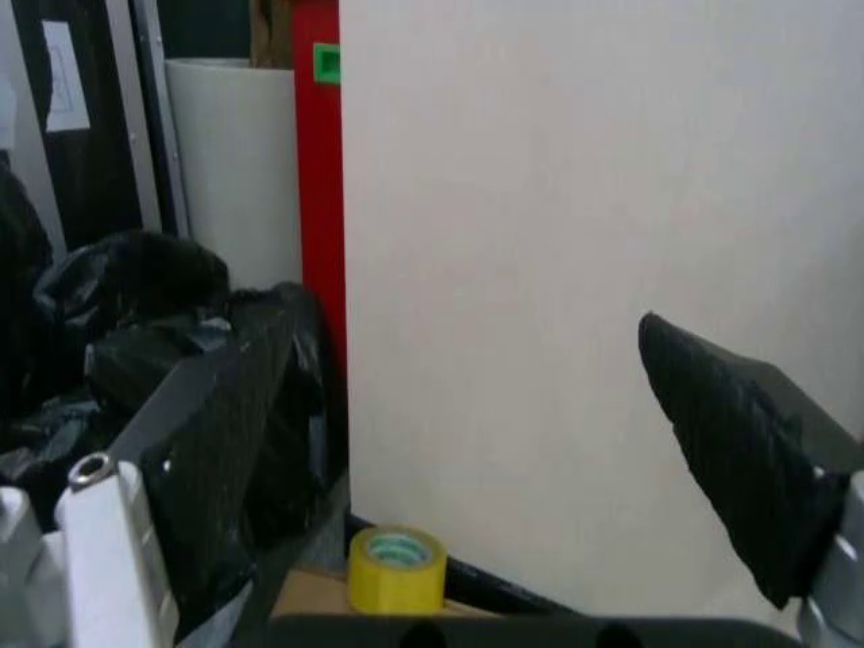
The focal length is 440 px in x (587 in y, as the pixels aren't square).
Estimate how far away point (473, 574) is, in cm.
57.6
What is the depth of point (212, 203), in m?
0.777
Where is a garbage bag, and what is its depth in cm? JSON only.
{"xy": [778, 505], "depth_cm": 7.8}
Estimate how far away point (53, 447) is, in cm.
34.8
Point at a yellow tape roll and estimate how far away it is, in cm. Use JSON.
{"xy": [397, 563], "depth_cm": 53.6}
